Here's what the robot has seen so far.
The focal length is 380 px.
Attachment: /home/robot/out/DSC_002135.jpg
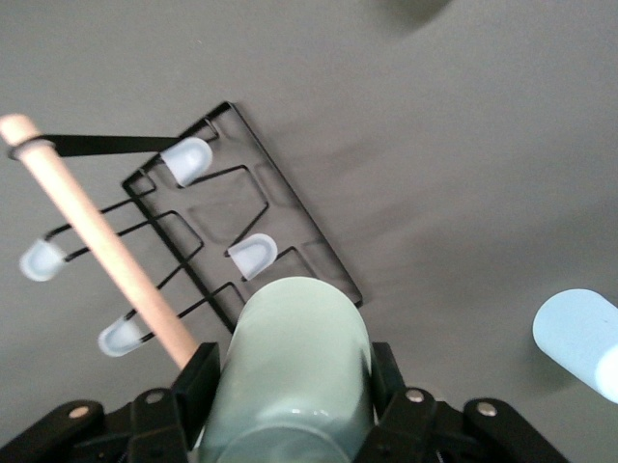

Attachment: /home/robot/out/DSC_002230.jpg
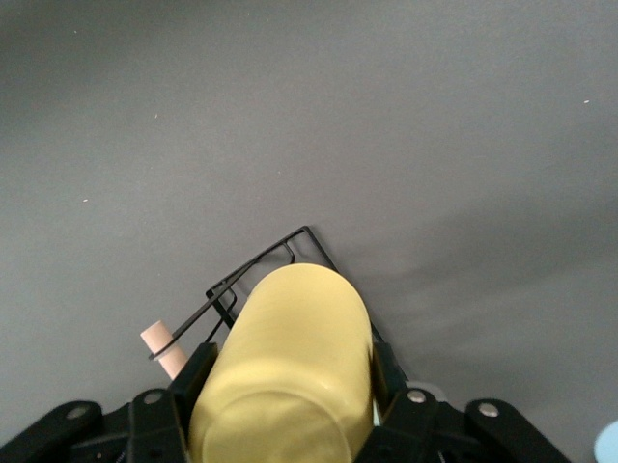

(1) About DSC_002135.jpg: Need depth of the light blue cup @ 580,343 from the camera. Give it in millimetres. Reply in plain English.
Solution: I'd estimate 308mm.
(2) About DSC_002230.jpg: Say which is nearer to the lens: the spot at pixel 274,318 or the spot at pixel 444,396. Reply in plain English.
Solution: It's the spot at pixel 274,318.
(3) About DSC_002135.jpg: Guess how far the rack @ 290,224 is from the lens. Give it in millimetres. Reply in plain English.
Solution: It's about 360mm away.
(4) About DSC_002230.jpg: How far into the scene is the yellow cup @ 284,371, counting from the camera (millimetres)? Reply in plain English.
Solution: About 108mm from the camera.
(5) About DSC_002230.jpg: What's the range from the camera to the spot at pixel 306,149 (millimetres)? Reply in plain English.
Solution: Roughly 354mm.
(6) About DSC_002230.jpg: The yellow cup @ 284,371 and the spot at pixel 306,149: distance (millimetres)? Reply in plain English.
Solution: About 274mm, straight-line.
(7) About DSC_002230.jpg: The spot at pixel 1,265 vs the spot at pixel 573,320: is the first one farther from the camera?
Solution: Yes
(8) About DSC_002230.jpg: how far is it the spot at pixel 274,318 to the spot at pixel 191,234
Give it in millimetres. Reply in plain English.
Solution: The distance is about 285mm.
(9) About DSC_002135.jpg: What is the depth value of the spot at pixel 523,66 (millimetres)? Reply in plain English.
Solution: Roughly 317mm from the viewpoint.
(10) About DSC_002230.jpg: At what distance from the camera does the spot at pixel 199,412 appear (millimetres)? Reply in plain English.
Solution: About 111mm from the camera.
